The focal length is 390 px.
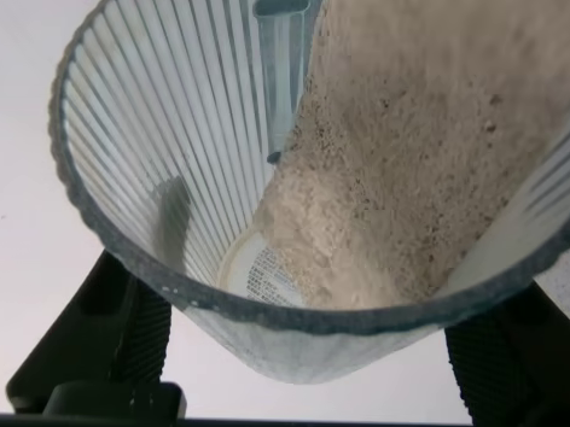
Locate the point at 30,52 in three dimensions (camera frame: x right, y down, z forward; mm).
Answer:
(-224, -142, 330)

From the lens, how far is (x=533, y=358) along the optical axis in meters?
0.07

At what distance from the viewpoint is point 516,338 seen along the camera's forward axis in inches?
3.00

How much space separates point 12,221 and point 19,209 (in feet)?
0.05

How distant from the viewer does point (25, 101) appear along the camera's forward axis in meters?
0.34

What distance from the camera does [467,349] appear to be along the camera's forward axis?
0.297 feet

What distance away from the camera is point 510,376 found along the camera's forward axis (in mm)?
75

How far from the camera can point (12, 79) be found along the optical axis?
335 millimetres

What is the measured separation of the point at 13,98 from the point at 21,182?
0.262ft

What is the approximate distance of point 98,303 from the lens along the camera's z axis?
7.9 centimetres

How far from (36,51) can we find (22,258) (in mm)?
207

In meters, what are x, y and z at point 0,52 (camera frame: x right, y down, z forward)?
(-0.250, -0.142, 0.328)

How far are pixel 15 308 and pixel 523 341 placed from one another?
18.82 inches

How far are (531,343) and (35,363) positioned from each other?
9.1 centimetres

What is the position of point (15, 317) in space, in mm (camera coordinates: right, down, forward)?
(-295, 114, 408)

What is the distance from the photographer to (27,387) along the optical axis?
0.06 m

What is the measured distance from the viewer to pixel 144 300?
8.1 centimetres
